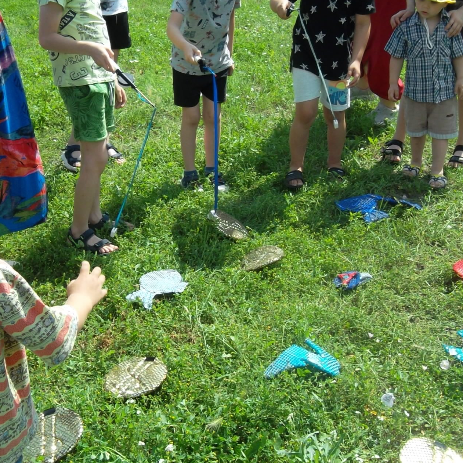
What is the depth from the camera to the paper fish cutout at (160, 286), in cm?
346.3
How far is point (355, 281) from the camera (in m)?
3.521
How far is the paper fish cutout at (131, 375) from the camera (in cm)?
285.7
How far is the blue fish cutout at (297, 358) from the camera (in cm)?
290.2
